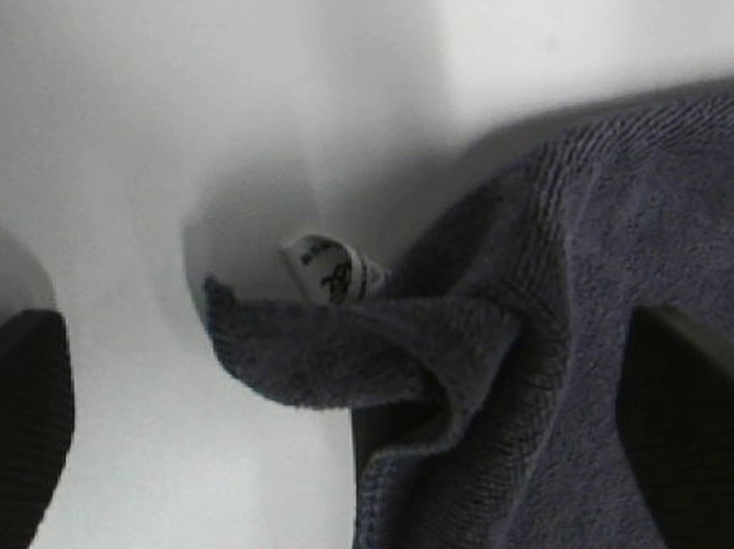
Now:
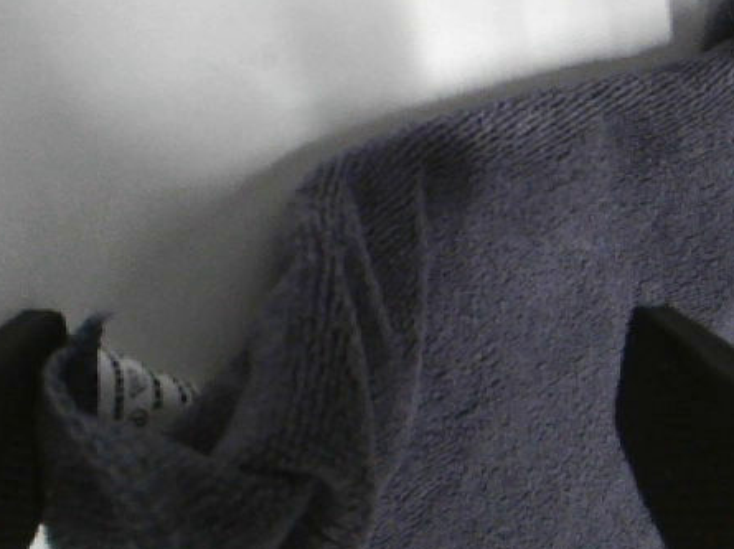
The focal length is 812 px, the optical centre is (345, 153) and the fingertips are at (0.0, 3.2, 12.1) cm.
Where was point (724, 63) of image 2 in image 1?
out of view
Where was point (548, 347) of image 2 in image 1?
[710, 311]
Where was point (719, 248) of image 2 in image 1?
out of view
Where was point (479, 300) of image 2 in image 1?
[669, 263]
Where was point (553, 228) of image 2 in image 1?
[732, 211]
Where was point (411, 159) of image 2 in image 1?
[650, 134]
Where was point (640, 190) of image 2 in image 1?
out of view
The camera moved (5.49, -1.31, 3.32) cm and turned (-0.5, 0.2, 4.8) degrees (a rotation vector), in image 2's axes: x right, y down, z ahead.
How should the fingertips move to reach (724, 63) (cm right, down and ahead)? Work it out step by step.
Same point in image 1: out of view, so can't triangulate
Depth: about 20.0 cm
Right of the camera = (x - centre x) * depth / focal length = (724 - 345) * 20.0 / 812 = 9.3 cm
Down from the camera = (y - centre y) * depth / focal length = (63 - 153) * 20.0 / 812 = -2.2 cm
Offset = (right, down, depth) - fingertips = (9.3, -2.2, 20.0) - (0.0, 3.2, 12.1) = (9.3, -5.4, 7.9) cm
Between the fingers? no
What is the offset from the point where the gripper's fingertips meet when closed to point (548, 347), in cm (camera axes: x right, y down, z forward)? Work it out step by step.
Same point in image 1: (710, 311)
Lens distortion: small
Corrected for the turn = (710, 311) rotated by (0.5, -0.2, -4.8) degrees = (718, 273)
Parallax in x = 718 - 548 = 170 px
Pixels from centre = 718 - 345 = 373 px
Depth = (focal length * move right - pixels from centre * move ahead) / parallax = (812 * 5.49 - 373 * 3.32) / 170 = (4457.88 - 1238.36) / 170 = 3219.52 / 170 = 18.9 cm
Right of the camera = (x - centre x) * depth / focal length = (548 - 345) * 18.9 / 812 = 4.7 cm
Down from the camera = (y - centre y) * depth / focal length = (347 - 153) * 18.9 / 812 = 4.5 cm
Offset = (right, down, depth) - fingertips = (4.7, 4.5, 18.9) - (0.0, 3.2, 12.1) = (4.7, 1.3, 6.8) cm
Between the fingers? no
